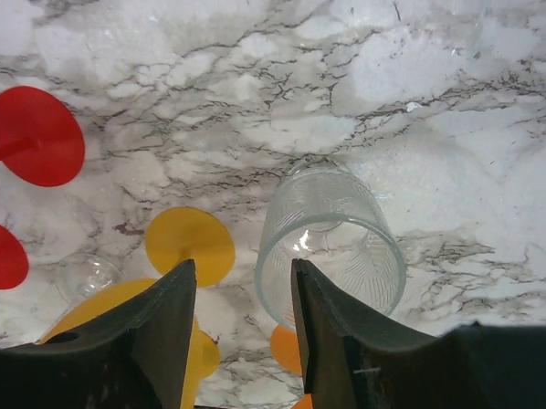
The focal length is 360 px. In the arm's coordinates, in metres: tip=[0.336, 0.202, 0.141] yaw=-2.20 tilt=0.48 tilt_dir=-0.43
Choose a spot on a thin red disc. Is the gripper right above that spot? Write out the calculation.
Thin red disc: pixel (26, 114)
Spot straight below the gripper: (269, 182)
Error right in the picture ≈ -0.174 m
Error up in the picture ≈ 0.051 m
Picture right, in the arm's axes = (cos(yaw), sin(yaw)) = (cos(-2.20), sin(-2.20)) = (-0.589, -0.808)
Picture up, in the arm's axes = (-sin(yaw), cos(yaw)) = (0.808, -0.589)
Move = error right · picture right + error up · picture up = -0.174 · (-0.589, -0.808) + 0.051 · (0.808, -0.589) = (0.144, 0.111) m
Target = tip + move = (0.336, 0.202) + (0.144, 0.111) = (0.480, 0.313) m
Length of the move = √(0.144² + 0.111²) = 0.182 m
Lined up (within 0.02 m)? 0.182 ≥ 0.02, so no
